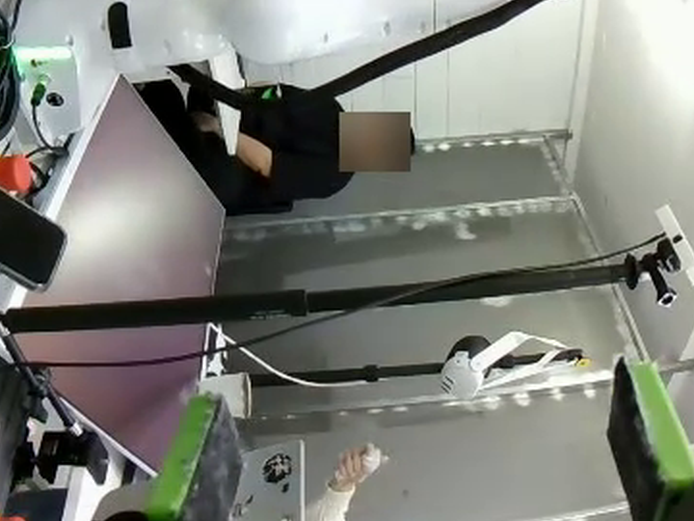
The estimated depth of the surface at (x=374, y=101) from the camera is 4.02m.
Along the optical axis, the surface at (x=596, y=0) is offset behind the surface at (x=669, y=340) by 0.49m.
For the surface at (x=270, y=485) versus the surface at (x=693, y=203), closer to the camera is the surface at (x=270, y=485).
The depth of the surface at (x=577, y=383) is 3.12m.
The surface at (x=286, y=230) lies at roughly 3.77m from the camera.
